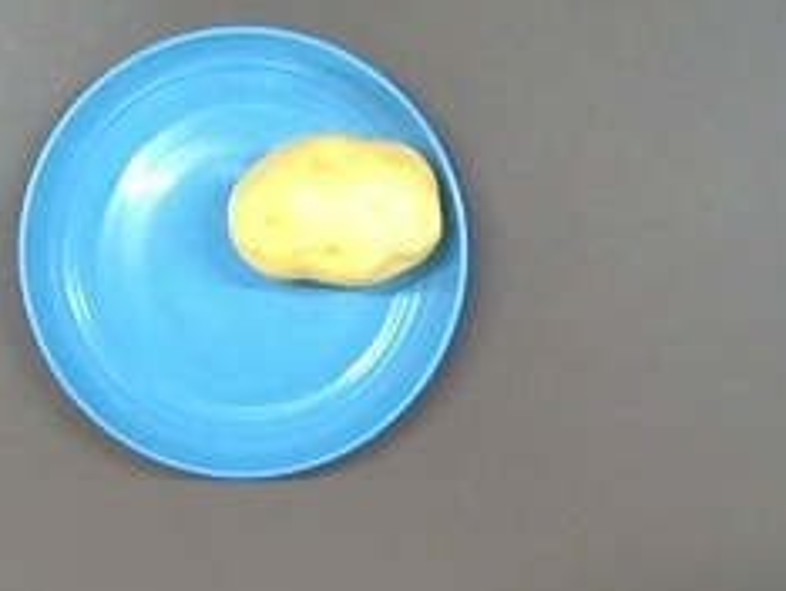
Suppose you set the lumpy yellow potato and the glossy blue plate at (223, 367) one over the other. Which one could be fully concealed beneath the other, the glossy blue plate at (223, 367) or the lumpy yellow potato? the lumpy yellow potato
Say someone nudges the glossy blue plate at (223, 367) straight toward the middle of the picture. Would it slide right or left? right
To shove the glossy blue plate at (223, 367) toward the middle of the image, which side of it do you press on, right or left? left
